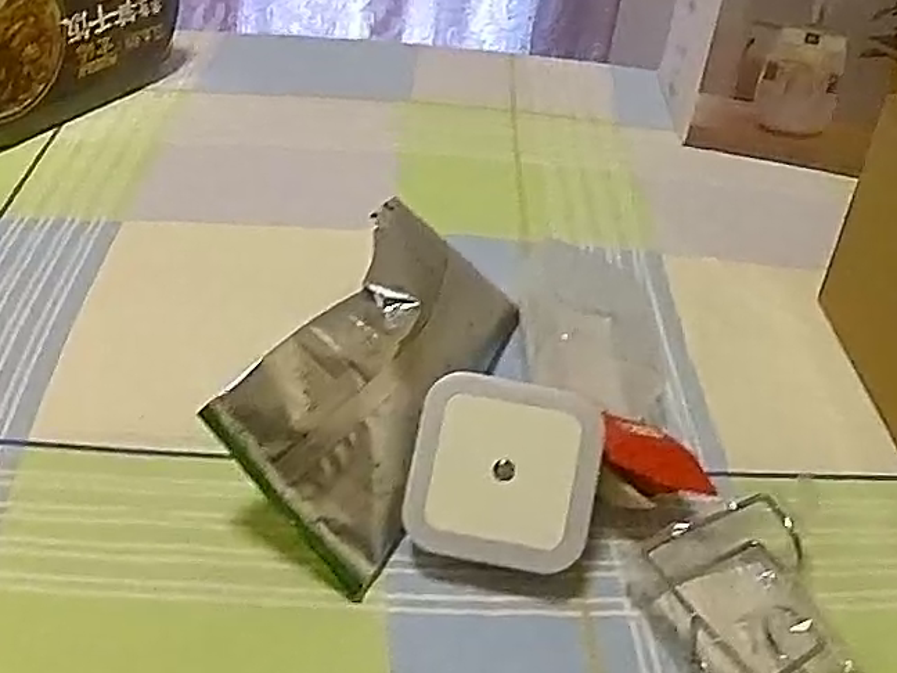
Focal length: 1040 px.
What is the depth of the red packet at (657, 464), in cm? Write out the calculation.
Real span ≈ 4.6 cm
Edges: (603, 445), (715, 486)
Span in the image = √((715 − 603)² + (486 − 445)²) = 119 px
Distance = focal length × real span / span in the image = 1040 × 4.6 / 119 = 40.2 cm
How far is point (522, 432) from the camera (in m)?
0.361
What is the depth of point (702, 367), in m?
0.488
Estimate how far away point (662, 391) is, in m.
0.467
